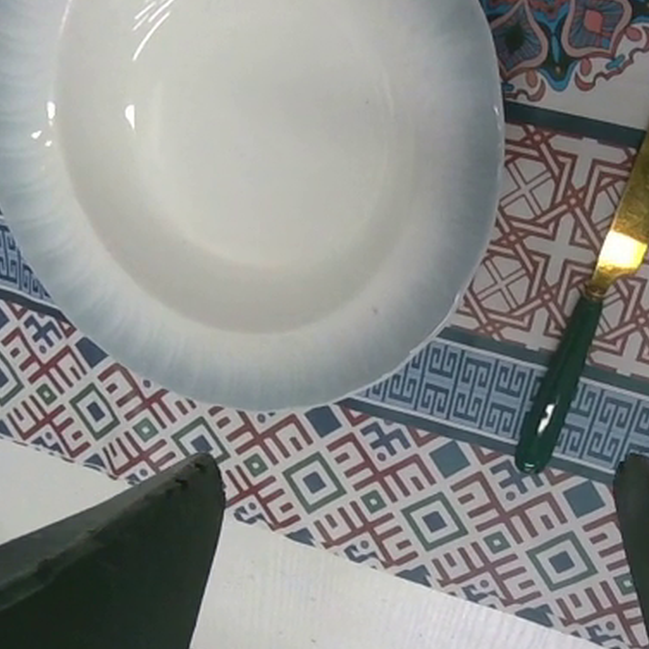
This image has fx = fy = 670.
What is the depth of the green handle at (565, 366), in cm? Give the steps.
Actual size: about 8.0 cm
Endpoints: (525, 472), (592, 298)
Size in pixels = sqrt((592 - 525)^2 + (472 - 298)^2) = 186 px
Distance = focal length * actual size / size in pixels = 670 * 8.0 / 186 = 28.8 cm
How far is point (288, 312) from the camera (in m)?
0.272
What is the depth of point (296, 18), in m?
0.243
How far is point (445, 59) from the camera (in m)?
0.211
